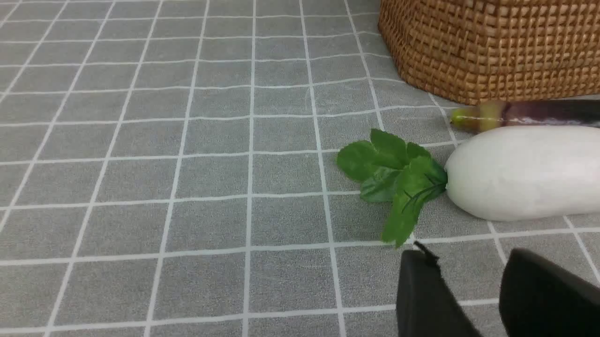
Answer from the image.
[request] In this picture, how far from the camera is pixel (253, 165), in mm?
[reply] About 294 mm
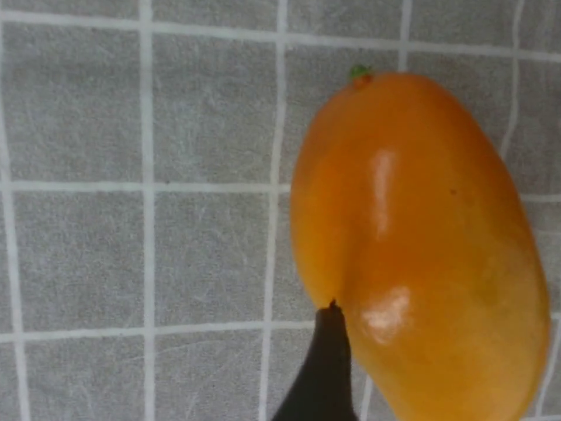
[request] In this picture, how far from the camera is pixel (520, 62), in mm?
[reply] About 190 mm
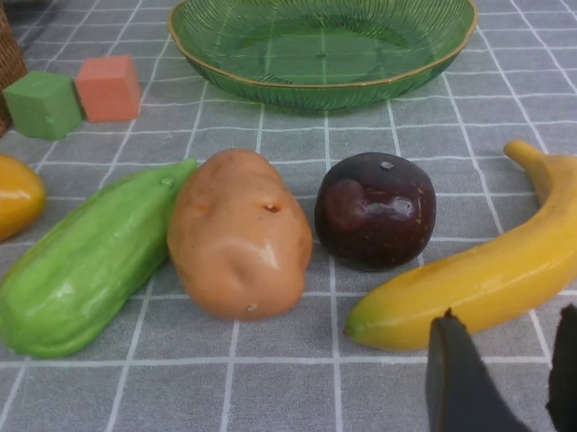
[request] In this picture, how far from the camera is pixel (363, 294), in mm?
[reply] About 281 mm
